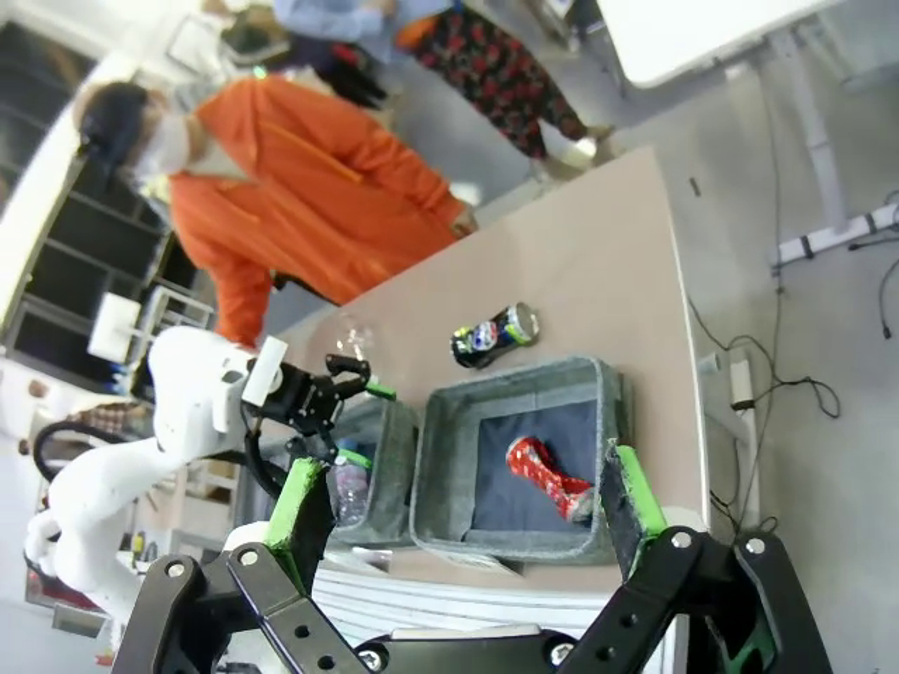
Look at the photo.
1. I'm about to grab the dark can at pixel column 495, row 333. How wide is it?
A. 2.2 inches
B. 1.2 inches
C. 4.1 inches
A. 2.2 inches
2. Need the dark can at pixel column 495, row 333's length.
A. 5.4 inches
B. 7.9 inches
A. 5.4 inches
3. which is nearer, the red can at pixel column 548, row 476 or the dark can at pixel column 495, row 333
A. the red can
B. the dark can
A. the red can
4. From this vantage point, how far off is the basket at pixel column 443, row 465?
A. 12.7 inches
B. 19.1 inches
C. 28.6 inches
C. 28.6 inches
